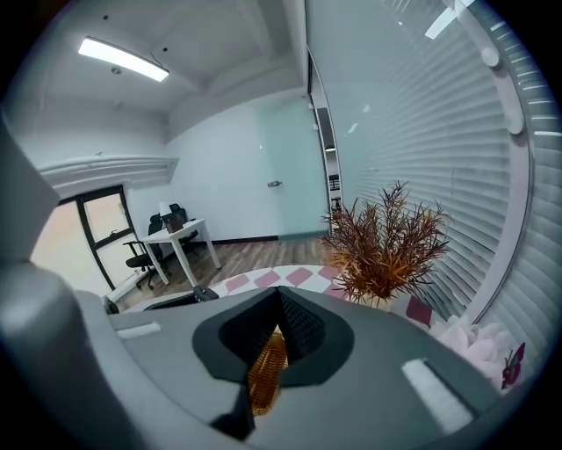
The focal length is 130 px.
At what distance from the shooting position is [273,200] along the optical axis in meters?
2.18

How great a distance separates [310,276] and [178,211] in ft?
10.08

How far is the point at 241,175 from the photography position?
2.16 metres

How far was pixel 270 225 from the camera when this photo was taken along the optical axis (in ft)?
7.71

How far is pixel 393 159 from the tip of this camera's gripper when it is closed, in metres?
0.54

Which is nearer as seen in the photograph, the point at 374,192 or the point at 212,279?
the point at 374,192

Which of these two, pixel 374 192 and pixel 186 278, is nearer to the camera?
pixel 374 192

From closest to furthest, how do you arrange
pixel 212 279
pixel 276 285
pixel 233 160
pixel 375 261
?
pixel 375 261, pixel 276 285, pixel 212 279, pixel 233 160

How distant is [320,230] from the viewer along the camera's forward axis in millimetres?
2175

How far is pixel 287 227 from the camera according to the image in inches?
89.76

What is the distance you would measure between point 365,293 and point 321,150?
206.2cm

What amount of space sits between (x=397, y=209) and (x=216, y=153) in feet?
8.73

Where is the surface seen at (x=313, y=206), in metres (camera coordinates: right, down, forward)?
(0.526, -0.281, 2.077)

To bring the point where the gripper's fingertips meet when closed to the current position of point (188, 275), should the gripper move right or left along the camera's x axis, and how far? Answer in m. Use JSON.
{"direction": "left", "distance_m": 1.039}

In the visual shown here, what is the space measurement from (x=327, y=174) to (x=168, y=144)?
3.45m

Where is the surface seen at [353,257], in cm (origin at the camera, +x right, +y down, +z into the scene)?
(12.4, 5.8, 20.4)

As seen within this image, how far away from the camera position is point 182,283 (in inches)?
62.15

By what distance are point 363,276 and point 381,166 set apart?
485 mm

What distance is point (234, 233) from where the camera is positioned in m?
2.57

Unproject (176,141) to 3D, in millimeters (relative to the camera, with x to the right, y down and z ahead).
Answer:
(-2265, -1780, 2176)

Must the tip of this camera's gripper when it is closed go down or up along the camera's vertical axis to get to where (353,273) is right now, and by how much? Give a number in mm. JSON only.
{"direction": "down", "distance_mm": 32}

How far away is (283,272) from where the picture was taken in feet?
1.53

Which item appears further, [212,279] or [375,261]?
[212,279]

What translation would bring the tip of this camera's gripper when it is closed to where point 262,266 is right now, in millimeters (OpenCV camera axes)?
(-226, 534, 1643)

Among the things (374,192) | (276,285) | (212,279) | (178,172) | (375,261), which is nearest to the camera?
(375,261)

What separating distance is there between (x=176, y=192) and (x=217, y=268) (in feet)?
6.80

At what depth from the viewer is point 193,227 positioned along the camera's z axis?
57.31 inches
